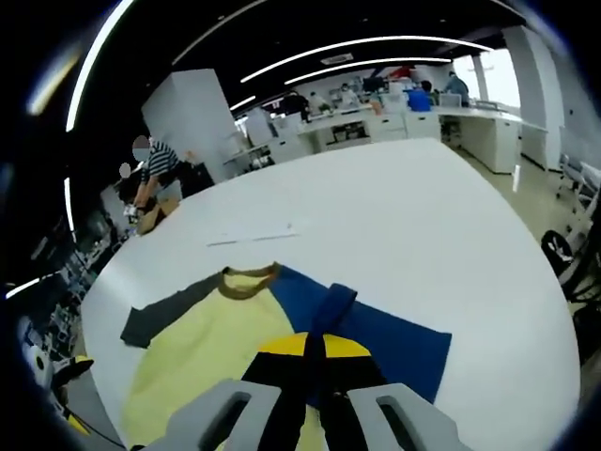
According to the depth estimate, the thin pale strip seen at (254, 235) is 18 inches from the camera.
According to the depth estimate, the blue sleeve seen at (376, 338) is 7 inches from the camera.
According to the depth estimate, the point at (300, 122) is 81 inches from the camera.
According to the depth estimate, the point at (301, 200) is 20 inches from the camera.
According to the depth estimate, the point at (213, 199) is 34 inches from the camera.
